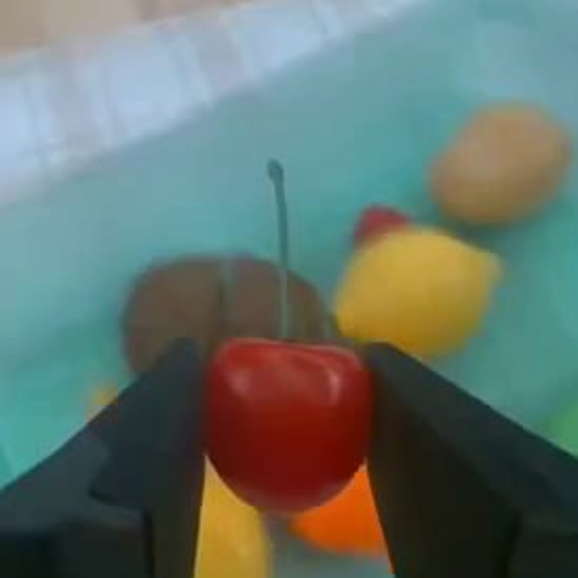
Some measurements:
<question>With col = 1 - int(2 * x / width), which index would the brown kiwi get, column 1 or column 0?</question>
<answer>column 1</answer>
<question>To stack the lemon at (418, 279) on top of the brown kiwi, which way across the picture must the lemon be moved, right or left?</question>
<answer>left</answer>
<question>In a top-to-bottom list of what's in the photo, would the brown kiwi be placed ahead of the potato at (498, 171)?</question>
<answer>no</answer>
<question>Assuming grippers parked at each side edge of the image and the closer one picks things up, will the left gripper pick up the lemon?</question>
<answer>no</answer>
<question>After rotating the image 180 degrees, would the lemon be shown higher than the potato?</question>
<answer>yes</answer>
